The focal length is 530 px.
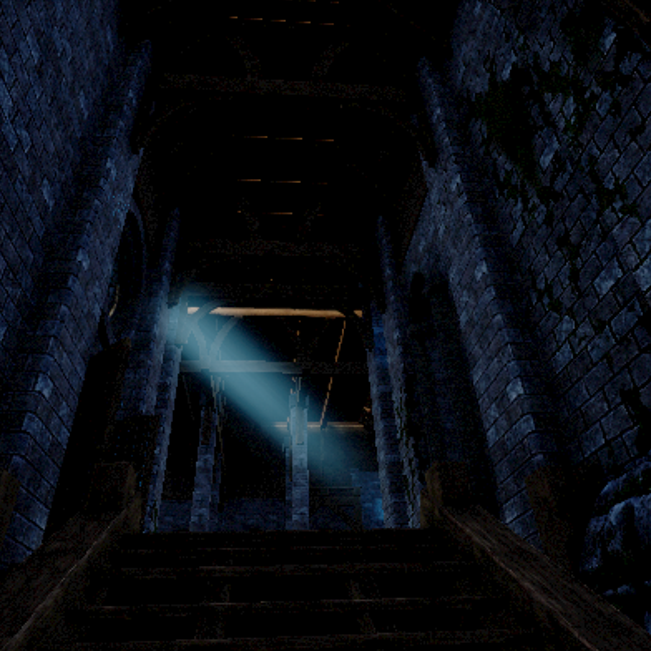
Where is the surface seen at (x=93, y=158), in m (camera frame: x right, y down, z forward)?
(-2.89, -2.10, 6.37)

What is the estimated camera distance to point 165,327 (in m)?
10.5

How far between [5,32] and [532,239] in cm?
504

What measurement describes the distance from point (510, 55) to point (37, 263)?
564 cm

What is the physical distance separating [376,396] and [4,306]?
8.52 metres

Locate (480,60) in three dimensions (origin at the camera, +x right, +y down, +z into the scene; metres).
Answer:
(2.06, -3.53, 6.73)

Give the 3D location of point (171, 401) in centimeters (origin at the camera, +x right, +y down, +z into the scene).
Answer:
(-331, 155, 1161)

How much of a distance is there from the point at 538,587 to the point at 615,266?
2.43 m

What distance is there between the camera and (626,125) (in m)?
3.57

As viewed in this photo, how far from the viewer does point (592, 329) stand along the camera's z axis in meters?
4.55

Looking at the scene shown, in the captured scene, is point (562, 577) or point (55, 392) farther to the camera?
point (55, 392)

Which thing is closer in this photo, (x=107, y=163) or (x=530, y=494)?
(x=530, y=494)

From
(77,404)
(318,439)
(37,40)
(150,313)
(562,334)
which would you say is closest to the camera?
(37,40)

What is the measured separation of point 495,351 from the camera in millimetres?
5769

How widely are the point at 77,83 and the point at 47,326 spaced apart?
2.92m

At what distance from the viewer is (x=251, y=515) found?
79.5 feet

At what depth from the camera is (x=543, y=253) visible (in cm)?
528

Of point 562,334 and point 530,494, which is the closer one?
point 530,494

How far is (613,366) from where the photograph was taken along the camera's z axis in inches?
169

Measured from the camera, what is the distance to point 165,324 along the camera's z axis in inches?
411

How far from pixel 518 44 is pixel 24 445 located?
5.90m

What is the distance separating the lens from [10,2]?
3.70m

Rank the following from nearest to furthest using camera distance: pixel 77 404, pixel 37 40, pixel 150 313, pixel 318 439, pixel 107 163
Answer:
pixel 37 40 → pixel 77 404 → pixel 107 163 → pixel 150 313 → pixel 318 439
